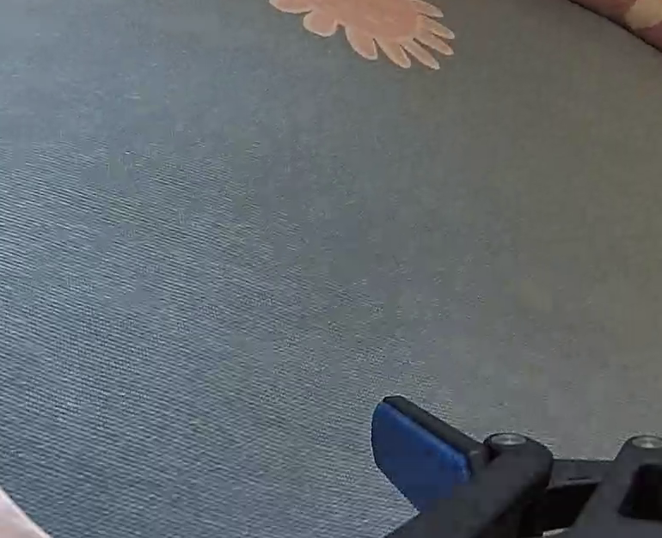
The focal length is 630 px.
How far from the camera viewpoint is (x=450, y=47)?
394 millimetres

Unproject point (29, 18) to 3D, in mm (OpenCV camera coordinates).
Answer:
(-141, -124, 271)

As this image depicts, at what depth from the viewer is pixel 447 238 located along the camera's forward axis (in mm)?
278

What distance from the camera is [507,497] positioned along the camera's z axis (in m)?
0.079

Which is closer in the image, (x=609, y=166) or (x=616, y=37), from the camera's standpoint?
(x=609, y=166)

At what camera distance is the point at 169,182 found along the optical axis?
23.8 centimetres

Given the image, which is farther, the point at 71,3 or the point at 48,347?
the point at 71,3

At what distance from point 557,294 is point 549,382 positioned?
4.9cm

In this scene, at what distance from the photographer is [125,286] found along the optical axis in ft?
0.670

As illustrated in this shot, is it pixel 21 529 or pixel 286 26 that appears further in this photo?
pixel 286 26

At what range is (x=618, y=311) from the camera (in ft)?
0.973

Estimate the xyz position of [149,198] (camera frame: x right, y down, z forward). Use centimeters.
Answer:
(-6.7, -2.6, 23.0)

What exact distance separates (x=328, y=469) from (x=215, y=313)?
64 millimetres

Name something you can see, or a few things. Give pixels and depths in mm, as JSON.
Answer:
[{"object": "bed", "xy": [106, 176], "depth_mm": 228}]

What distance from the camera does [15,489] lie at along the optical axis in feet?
0.498

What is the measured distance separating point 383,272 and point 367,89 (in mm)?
119

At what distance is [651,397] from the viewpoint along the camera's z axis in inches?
10.62

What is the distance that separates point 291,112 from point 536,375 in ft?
0.521
